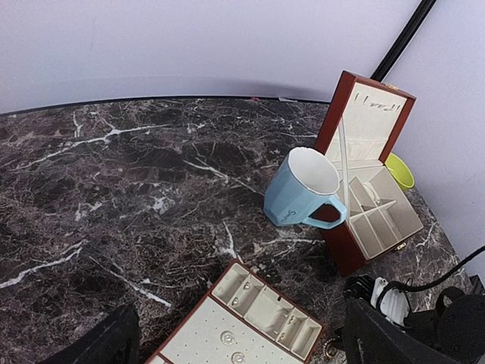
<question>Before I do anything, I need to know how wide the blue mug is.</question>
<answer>About 9 cm.</answer>
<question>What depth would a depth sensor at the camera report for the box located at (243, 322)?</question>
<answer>About 27 cm.</answer>
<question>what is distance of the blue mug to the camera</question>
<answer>About 35 cm.</answer>
